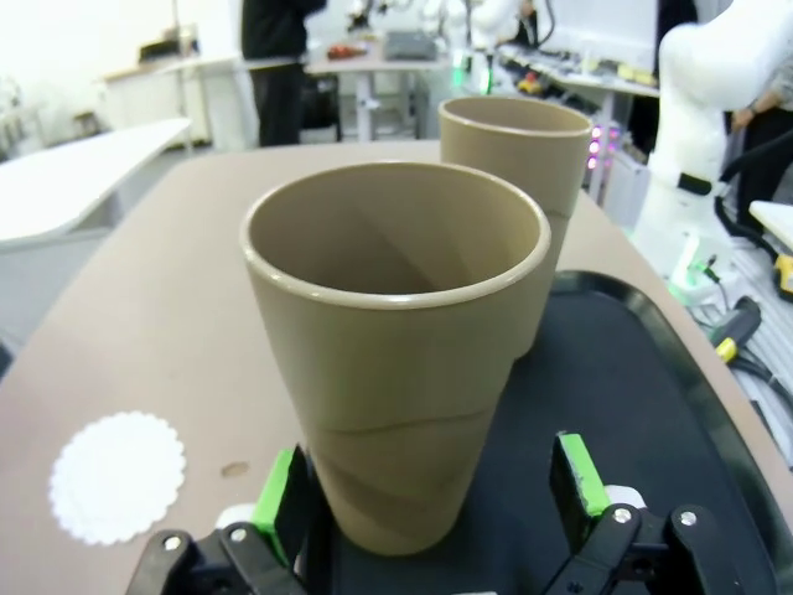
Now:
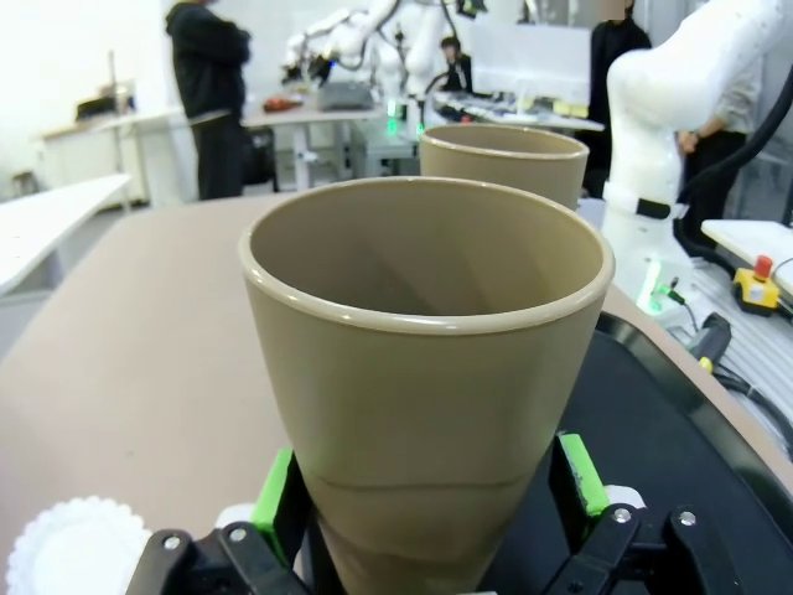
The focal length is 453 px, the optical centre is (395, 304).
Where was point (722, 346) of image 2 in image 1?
[750, 330]
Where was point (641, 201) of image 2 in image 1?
[683, 175]
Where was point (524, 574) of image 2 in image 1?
[493, 511]
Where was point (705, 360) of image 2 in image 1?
[729, 341]
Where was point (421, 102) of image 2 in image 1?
[490, 55]
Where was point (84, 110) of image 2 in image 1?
[148, 52]
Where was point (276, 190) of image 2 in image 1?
[339, 135]
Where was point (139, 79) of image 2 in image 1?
[202, 23]
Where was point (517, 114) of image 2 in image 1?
[581, 75]
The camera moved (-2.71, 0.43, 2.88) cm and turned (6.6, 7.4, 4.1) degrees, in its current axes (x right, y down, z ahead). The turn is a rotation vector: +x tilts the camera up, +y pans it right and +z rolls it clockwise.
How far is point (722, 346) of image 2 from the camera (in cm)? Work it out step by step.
In image 1: (750, 330)
Lens distortion: too large to triangulate
Estimated depth ≈ 50.0 cm
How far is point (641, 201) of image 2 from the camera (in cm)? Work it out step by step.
In image 1: (683, 175)
Lens distortion: too large to triangulate
Estimated depth ≈ 55.9 cm
